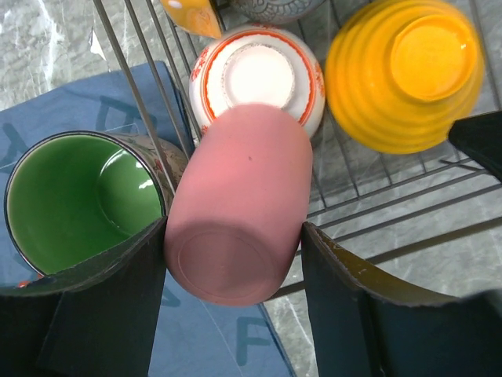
Q1. How wide is the pink cup, so I know how far to open the claw?
1) 6 centimetres
2) 4 centimetres
A1. 1

Q2. Between the yellow bowl at (403,72) and the pink cup, which is nearer the lens?
1) the yellow bowl
2) the pink cup
A2. 2

